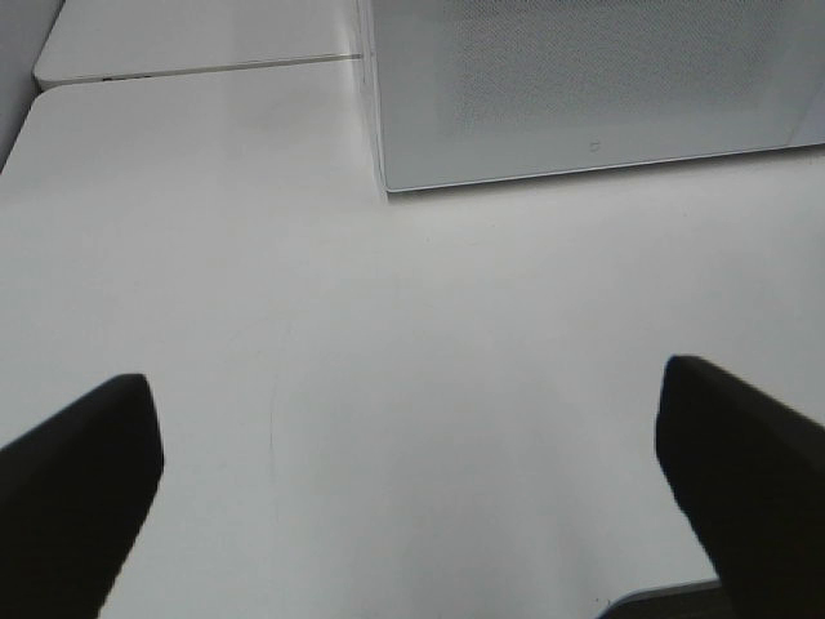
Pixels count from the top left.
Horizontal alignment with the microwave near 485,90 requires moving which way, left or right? Right
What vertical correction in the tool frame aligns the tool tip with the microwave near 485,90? Up: 37 millimetres
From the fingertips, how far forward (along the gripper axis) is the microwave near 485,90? 385 millimetres
